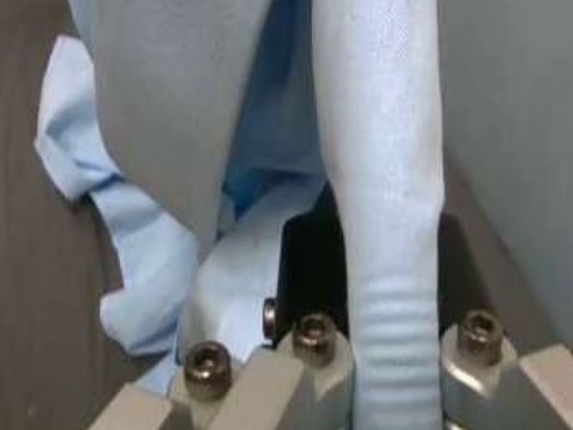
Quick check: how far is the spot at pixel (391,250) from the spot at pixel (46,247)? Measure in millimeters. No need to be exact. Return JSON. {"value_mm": 472}
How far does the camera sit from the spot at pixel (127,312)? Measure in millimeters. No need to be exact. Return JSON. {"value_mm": 465}
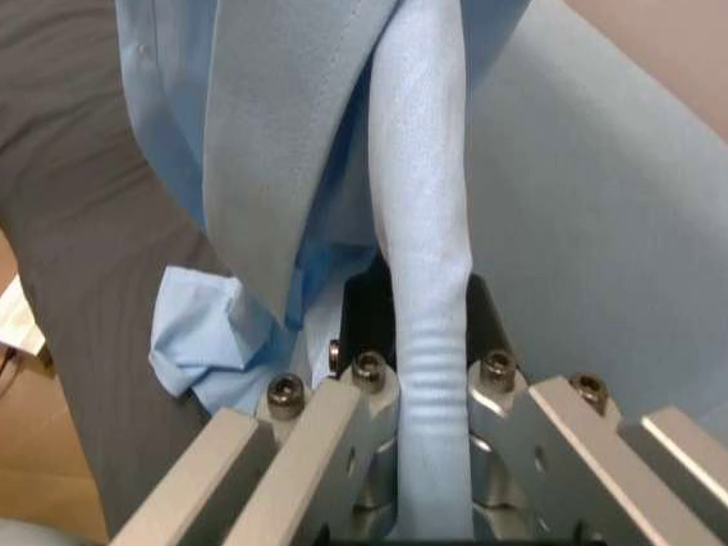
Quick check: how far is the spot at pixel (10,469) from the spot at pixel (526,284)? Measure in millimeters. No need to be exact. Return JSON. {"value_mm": 1066}
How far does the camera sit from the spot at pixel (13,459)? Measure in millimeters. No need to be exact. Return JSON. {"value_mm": 873}
